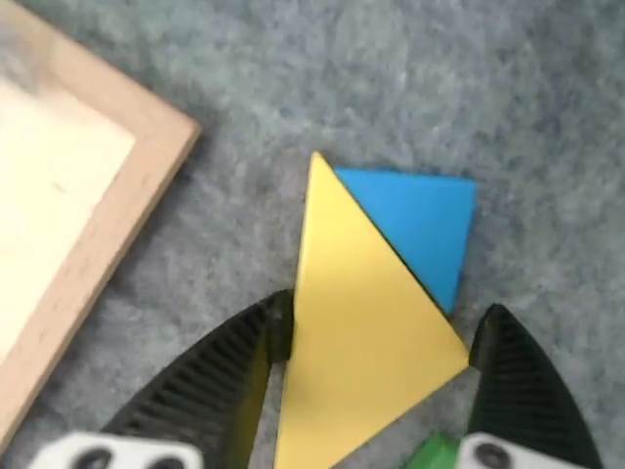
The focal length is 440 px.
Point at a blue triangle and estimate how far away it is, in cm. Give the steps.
Location: (421, 230)
Edge pixels: (389, 243), (470, 179)
Apparent size = √((470 − 389)² + (243 − 179)²) = 103 px
Actual size ≈ 5.4 cm
Depth = focal length × actual size / apparent size = 440 × 5.4 / 103 = 23.1 cm
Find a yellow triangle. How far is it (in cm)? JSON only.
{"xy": [366, 321], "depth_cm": 24.2}
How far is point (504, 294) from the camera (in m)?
0.258
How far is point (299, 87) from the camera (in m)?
0.238
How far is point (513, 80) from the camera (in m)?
0.240
